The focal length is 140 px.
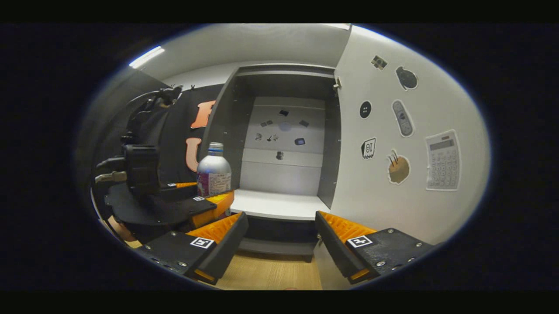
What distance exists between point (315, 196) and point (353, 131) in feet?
1.388

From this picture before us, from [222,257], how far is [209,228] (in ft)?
0.125

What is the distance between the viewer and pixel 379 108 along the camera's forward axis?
0.516 feet

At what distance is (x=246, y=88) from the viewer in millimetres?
528

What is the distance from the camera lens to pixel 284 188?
2.065ft

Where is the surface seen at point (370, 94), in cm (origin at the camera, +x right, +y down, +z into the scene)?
(15.6, -12.8, 17.7)

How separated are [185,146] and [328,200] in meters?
1.072

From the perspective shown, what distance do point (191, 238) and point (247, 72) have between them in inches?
23.01

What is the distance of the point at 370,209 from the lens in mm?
163

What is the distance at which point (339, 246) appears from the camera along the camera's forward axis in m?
0.072

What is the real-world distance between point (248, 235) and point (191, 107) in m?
1.207

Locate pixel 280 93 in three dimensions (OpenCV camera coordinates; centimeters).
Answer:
(-0.1, -37.5, 61.6)

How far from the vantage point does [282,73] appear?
426 mm

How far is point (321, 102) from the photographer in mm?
643

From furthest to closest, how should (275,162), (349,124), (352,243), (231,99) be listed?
(275,162), (231,99), (349,124), (352,243)

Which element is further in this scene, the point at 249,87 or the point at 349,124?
the point at 249,87

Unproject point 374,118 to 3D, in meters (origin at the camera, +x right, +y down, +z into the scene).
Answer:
(0.150, -0.076, 0.178)

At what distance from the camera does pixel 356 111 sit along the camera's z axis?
0.805 ft

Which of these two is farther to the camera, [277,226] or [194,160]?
[194,160]

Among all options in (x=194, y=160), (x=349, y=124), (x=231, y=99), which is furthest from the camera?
(x=194, y=160)

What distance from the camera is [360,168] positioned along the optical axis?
223 millimetres

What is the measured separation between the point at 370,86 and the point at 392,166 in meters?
0.161

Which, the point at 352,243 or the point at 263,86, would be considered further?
the point at 263,86
